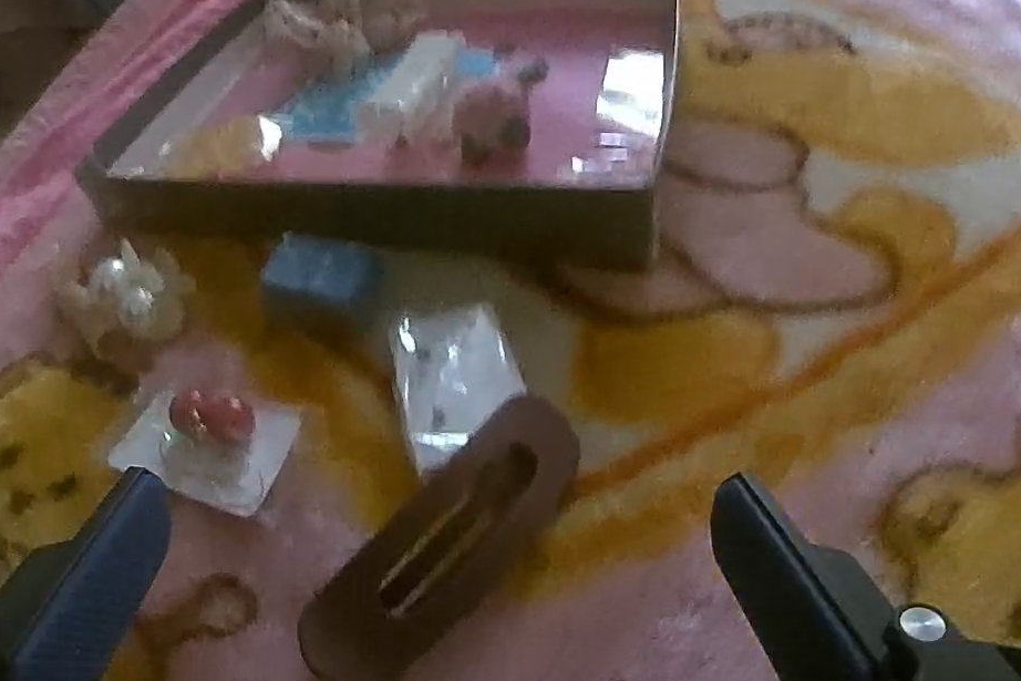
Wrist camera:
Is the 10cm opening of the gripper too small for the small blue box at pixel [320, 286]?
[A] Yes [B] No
[B]
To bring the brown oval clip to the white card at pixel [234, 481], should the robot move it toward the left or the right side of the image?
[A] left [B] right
[A]
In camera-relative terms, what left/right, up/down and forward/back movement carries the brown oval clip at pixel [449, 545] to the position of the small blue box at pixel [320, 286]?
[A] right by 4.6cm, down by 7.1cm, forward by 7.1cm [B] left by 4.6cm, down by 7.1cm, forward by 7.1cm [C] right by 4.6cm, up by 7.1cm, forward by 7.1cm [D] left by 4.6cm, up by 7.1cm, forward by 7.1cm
[D]
